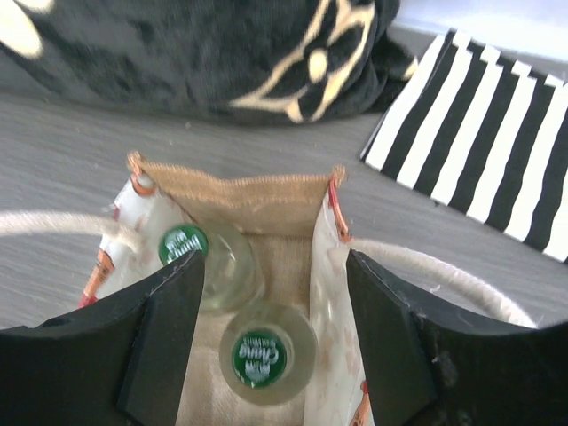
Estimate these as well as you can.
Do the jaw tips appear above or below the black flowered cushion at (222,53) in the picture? below
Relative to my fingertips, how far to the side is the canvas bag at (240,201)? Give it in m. 0.023 to the left
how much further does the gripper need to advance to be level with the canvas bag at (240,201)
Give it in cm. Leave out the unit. 7.0
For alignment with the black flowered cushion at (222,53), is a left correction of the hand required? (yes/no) yes
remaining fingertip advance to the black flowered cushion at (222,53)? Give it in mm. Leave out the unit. 179
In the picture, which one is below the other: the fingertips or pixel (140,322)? pixel (140,322)
